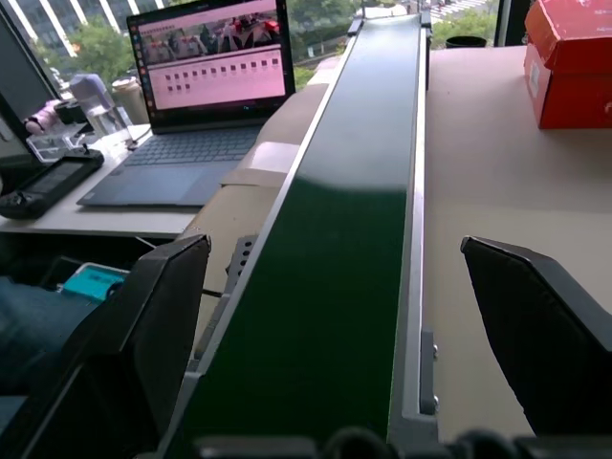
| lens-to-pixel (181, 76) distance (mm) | 664 |
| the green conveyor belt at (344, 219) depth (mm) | 214 |
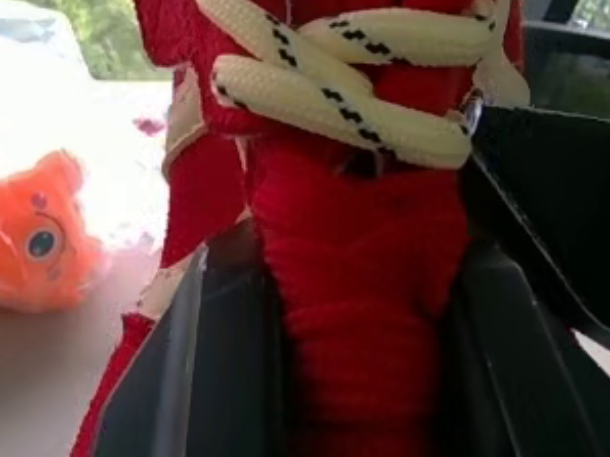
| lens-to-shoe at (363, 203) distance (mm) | 76 |
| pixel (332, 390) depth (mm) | 69 |
